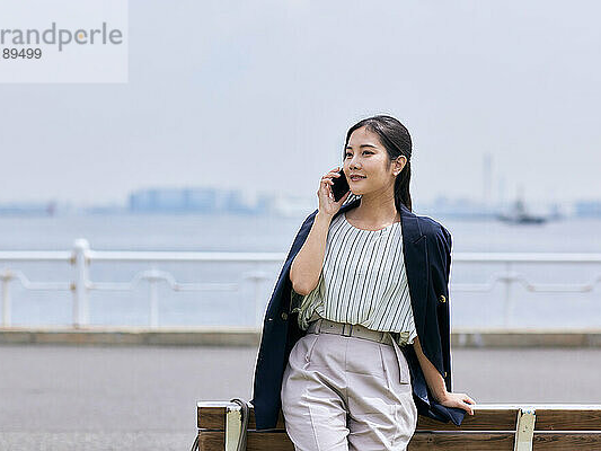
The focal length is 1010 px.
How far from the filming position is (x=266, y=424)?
2.98 metres

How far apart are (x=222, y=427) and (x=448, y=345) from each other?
72 centimetres

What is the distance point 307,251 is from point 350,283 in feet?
0.53

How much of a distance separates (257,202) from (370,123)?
73.9m

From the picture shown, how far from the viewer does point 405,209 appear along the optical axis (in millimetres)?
3132

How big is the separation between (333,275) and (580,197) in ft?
254

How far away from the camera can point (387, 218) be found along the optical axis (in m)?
3.13

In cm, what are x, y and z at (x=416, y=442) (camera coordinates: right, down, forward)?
(35, 66, 309)

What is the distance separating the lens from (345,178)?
314 centimetres

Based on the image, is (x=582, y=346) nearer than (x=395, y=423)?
No

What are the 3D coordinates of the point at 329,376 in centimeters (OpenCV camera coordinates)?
(8, 43, 293)

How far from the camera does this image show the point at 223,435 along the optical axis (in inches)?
117

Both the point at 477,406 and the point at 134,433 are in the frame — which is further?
the point at 134,433

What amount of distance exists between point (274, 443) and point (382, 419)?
35 centimetres

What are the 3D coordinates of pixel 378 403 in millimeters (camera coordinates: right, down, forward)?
(223, 510, 2915)

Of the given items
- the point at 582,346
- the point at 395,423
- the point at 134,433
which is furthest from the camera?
the point at 582,346

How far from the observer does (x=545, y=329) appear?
36.2 feet

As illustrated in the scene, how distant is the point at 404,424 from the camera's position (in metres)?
2.96

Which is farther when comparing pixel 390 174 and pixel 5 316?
pixel 5 316

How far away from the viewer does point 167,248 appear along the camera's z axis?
6244cm

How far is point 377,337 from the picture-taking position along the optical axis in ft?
9.82

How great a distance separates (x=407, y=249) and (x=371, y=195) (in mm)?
217

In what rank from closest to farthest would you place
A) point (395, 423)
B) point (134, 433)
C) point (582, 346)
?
point (395, 423)
point (134, 433)
point (582, 346)
